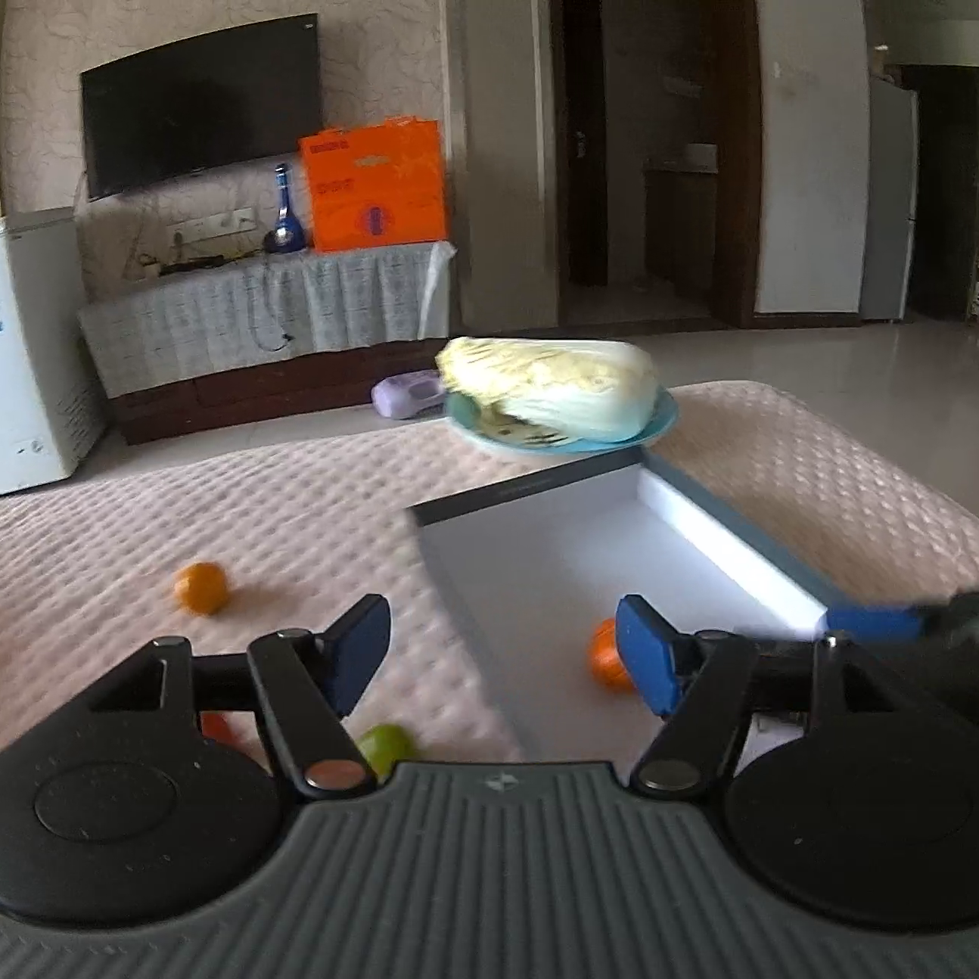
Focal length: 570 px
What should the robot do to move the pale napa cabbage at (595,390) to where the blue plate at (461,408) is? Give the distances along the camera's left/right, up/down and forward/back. 11.1 cm left; 0.7 cm down; 6.0 cm forward
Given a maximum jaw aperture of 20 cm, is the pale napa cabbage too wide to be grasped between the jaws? No
